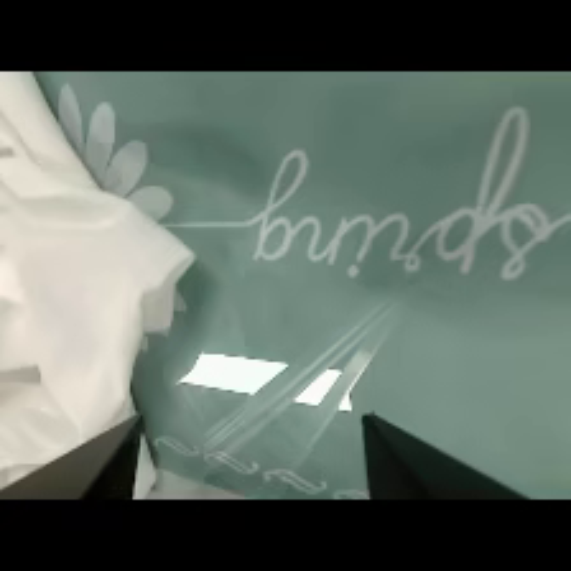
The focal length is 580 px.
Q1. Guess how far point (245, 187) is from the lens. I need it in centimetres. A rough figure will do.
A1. 21 centimetres

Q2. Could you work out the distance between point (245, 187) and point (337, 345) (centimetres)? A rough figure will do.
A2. 7 centimetres

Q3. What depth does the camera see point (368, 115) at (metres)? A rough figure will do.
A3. 0.17 metres

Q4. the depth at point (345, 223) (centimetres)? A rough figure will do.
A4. 19 centimetres

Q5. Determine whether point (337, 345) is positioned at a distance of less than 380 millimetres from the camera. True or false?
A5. true

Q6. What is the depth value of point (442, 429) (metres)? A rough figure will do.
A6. 0.20 metres

